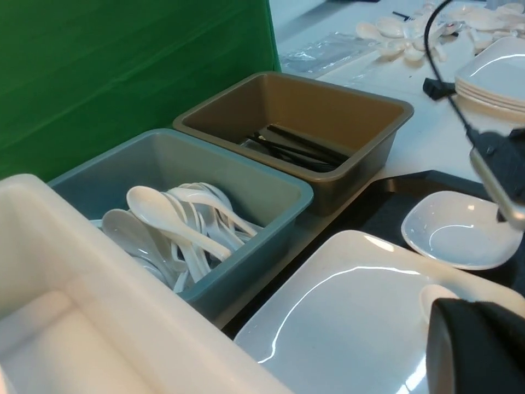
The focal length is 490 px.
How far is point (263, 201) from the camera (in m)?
0.638
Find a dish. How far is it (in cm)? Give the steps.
Location: (453, 231)
Edges: (410, 211), (515, 250)
Apparent size = √((515 - 410)² + (250 - 211)²) = 112 px
Real size ≈ 12.6 cm
Depth = focal length × real size / apparent size = 490 × 12.6 / 112 = 55.1 cm
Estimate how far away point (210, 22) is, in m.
0.778
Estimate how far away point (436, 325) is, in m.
0.110
